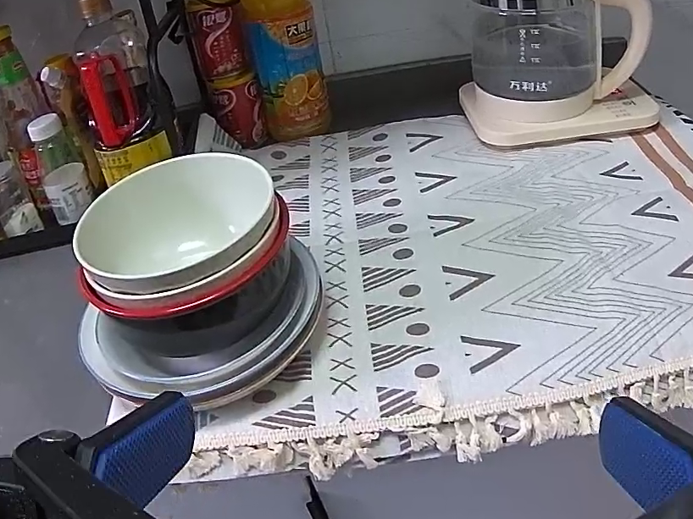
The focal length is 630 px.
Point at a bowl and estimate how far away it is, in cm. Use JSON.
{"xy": [208, 328], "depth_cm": 41.0}
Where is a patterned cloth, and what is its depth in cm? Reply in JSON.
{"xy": [501, 289], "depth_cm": 50.8}
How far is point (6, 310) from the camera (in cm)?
57.2
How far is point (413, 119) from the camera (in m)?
0.759
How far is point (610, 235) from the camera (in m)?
0.543
